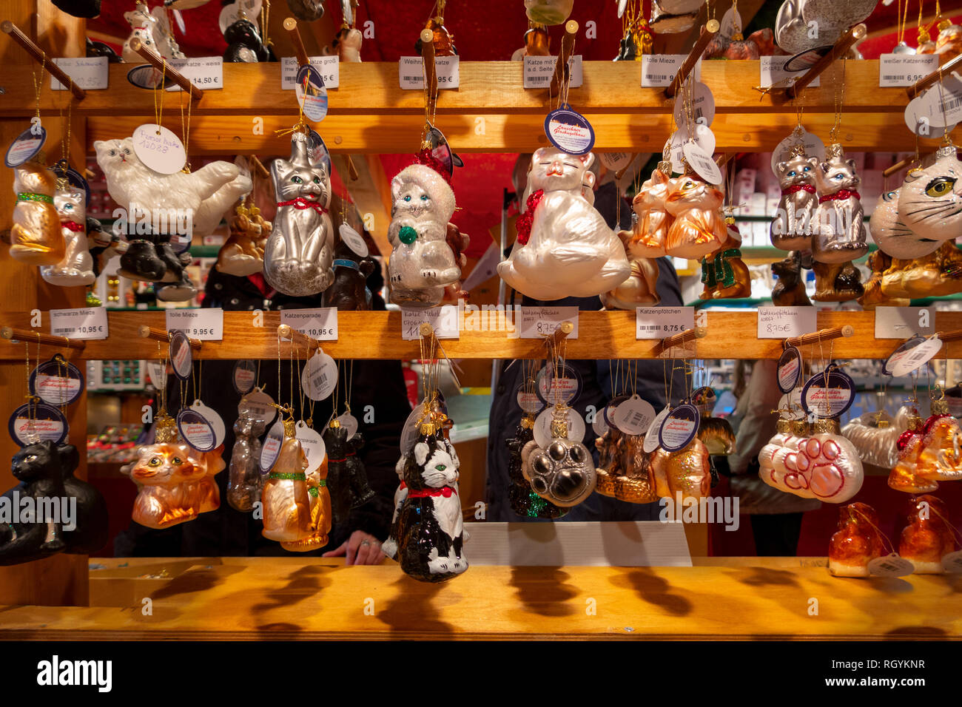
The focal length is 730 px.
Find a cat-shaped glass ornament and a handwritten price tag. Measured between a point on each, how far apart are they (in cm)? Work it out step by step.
Cat-shaped glass ornament: pixel (300, 225), depth ≈ 46.0 cm
Handwritten price tag: pixel (786, 322), depth ≈ 49.9 cm
Difference across the image ≈ 32.6 cm
Depth difference = 49.9 - 46.0 = 3.9 cm
Total distance = √(difference across the image² + depth difference²) = √(32.6² + 3.9²) = 32.8 cm
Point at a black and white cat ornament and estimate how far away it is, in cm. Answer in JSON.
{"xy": [428, 510], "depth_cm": 44.5}
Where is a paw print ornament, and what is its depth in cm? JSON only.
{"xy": [559, 467], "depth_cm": 45.8}
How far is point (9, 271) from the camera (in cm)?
52.2
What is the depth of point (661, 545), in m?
0.595
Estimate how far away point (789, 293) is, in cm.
57.3
